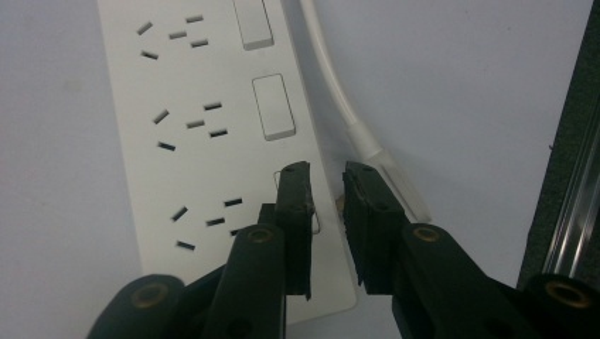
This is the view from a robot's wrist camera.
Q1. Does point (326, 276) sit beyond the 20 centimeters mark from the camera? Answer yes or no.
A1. No.

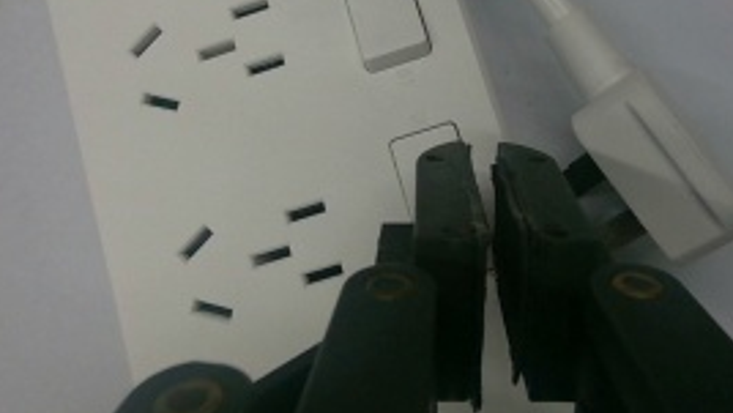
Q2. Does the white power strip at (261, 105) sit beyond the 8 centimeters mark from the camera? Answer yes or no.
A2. Yes.

